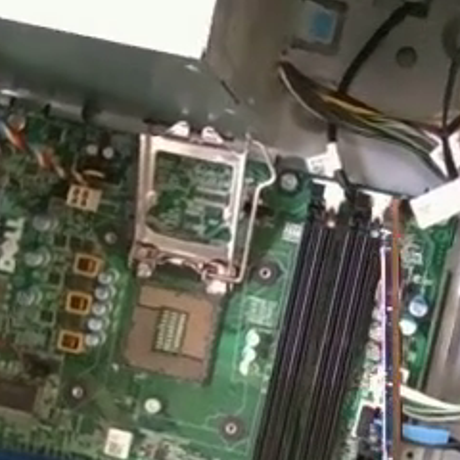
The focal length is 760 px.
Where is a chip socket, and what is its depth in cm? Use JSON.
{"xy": [175, 324], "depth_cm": 35.7}
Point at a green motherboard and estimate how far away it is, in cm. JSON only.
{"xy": [81, 357], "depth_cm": 36.0}
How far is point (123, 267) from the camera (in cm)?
35.6
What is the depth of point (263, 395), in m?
0.358
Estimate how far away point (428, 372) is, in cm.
36.3
